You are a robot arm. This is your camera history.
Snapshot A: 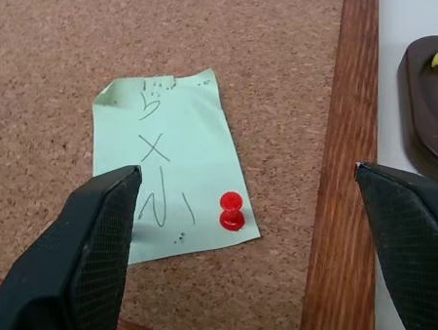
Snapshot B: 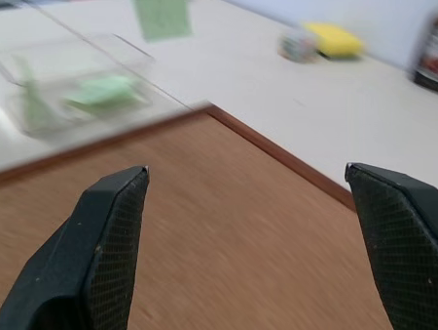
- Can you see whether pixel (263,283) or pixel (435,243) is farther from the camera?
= pixel (263,283)
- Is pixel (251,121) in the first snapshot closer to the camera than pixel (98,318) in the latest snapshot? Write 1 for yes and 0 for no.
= 0
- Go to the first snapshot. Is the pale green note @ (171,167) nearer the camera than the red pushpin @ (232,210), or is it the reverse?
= red pushpin
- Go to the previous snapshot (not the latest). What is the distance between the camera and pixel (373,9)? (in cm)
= 19.8
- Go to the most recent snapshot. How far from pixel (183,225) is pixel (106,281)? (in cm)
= 22.2
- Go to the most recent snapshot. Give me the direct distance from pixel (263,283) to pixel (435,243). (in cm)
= 19.9
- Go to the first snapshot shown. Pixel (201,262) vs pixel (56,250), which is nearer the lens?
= pixel (56,250)
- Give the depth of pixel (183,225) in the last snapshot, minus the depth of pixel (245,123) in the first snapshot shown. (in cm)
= 13.6
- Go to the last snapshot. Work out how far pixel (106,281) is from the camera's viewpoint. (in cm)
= 6.7
